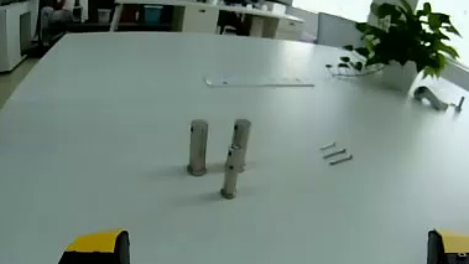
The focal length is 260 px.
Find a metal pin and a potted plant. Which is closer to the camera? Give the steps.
Metal pin: pixel (199, 129), depth ≈ 25.6 cm
Potted plant: pixel (406, 40), depth ≈ 82.8 cm
Compare the depths: 25.6 < 82.8
Answer: metal pin
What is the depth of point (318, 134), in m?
0.41
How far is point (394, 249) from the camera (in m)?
0.25
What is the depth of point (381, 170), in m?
0.38
